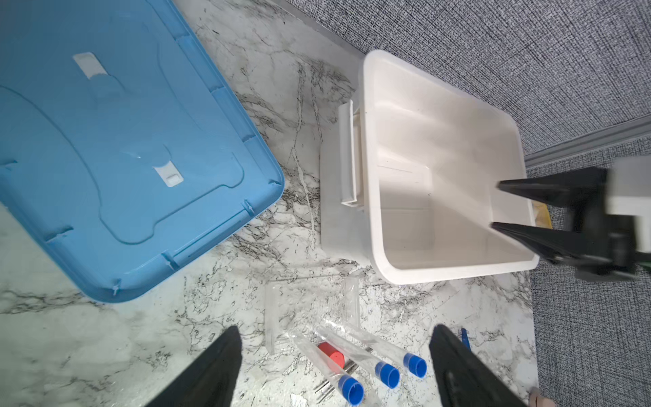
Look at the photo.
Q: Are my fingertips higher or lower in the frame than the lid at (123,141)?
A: lower
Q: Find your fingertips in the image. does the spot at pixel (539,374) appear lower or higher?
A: lower
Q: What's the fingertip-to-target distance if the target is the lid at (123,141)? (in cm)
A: 32.2
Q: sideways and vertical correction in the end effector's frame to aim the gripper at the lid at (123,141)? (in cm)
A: left by 24.1; up by 3.5
